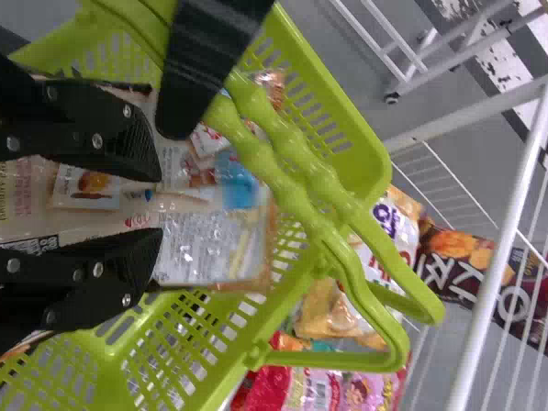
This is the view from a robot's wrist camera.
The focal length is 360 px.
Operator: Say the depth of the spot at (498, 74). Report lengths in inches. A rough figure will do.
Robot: Roughly 81 in.
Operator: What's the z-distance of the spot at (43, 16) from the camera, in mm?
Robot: Looks like 1095 mm.
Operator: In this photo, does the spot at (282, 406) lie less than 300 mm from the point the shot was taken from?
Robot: no
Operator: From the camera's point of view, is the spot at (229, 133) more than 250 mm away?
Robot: no
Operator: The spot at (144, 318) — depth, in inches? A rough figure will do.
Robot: I'd say 16 in.
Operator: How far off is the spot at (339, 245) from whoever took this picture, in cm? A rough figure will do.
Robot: That's 13 cm.
